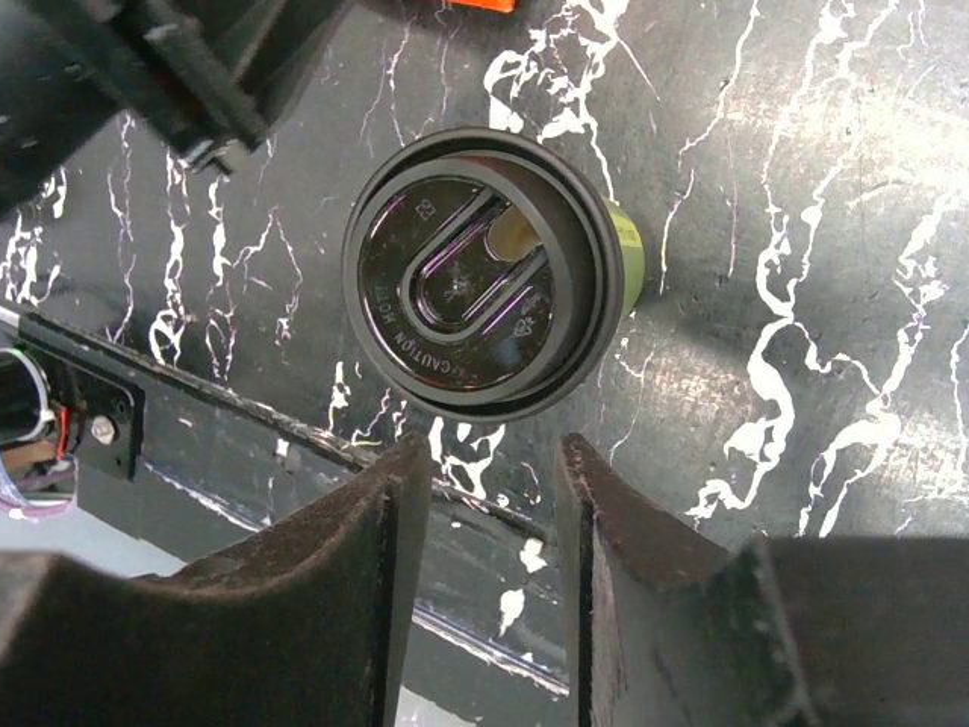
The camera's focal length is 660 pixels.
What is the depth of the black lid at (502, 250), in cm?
19.1
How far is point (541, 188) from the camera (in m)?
0.177
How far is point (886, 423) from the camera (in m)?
0.266
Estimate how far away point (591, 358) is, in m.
0.189
